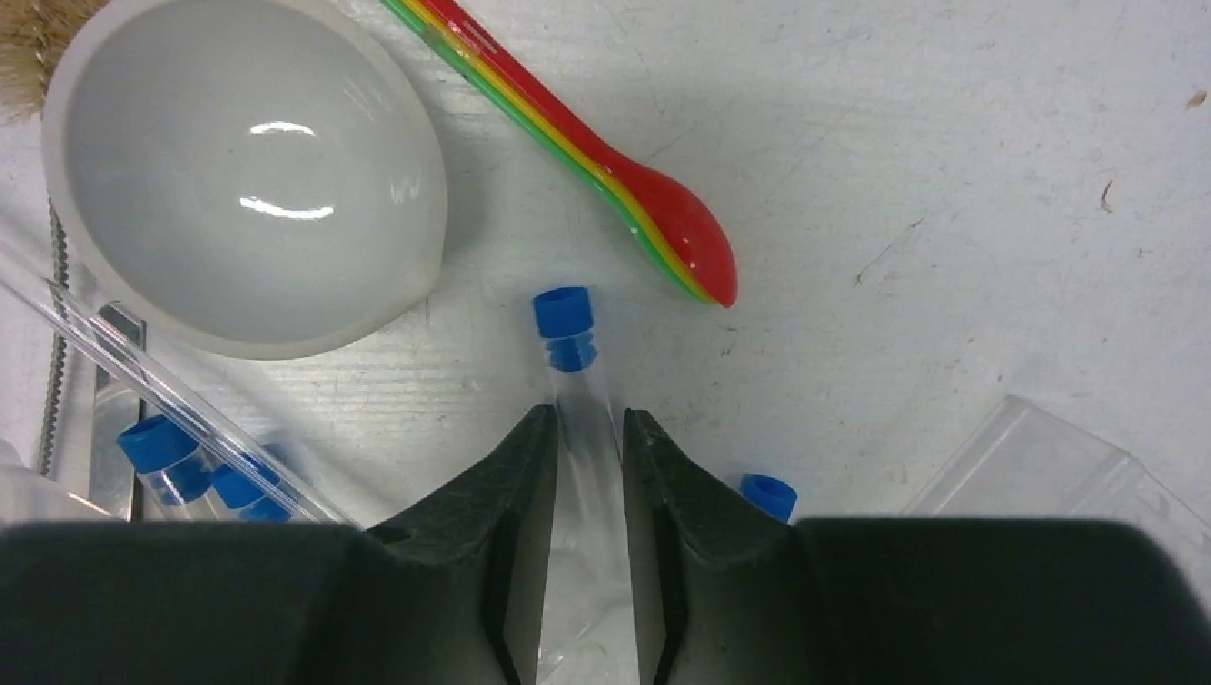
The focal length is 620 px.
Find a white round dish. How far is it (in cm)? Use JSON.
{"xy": [237, 171], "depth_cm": 11.3}
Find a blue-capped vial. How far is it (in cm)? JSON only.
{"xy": [561, 310], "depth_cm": 13.7}
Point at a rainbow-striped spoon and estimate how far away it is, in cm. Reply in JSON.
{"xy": [616, 171], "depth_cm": 12.9}
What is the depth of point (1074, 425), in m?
0.169
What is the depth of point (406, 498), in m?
0.152
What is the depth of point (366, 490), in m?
0.150
